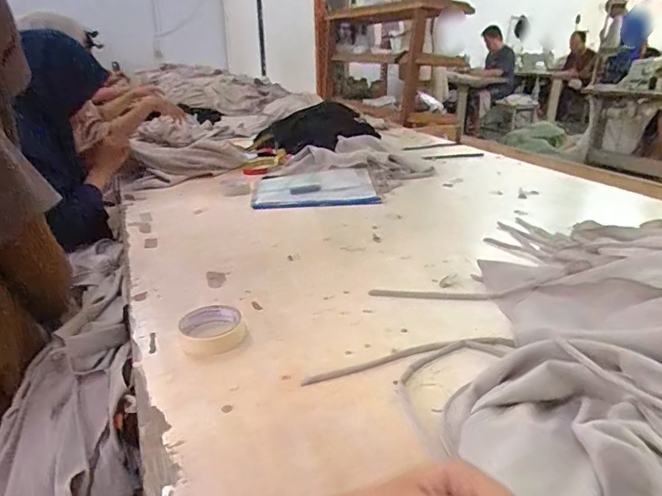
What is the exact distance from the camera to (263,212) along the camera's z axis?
3.657ft

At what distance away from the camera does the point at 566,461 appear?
385 millimetres

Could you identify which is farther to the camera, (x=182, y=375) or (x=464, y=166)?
(x=464, y=166)

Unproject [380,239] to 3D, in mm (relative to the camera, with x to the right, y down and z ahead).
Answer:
(100, -18, 935)

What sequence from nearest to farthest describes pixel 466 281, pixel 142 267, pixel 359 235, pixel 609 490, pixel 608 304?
pixel 609 490 → pixel 608 304 → pixel 466 281 → pixel 142 267 → pixel 359 235

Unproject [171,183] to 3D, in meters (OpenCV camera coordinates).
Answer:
(-0.447, -0.179, 1.306)

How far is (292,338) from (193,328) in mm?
138

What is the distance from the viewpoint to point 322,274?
2.621 feet

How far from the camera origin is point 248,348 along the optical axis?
0.606 m

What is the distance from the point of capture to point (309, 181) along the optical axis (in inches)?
49.75

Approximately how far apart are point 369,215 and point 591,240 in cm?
44.8

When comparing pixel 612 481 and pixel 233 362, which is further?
pixel 233 362

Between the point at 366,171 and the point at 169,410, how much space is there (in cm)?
91.4

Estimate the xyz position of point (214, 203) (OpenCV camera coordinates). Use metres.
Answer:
(-0.294, -0.113, 1.181)

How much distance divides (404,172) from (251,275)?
2.246 feet

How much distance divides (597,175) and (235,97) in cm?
187.3

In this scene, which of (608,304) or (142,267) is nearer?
(608,304)

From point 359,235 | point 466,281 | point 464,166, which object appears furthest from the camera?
point 464,166

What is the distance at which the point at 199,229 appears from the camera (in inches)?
39.60

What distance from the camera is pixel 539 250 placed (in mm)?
872

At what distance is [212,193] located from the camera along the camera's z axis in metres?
1.249

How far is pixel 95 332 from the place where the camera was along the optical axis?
0.680 metres

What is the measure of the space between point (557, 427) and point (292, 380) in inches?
10.96
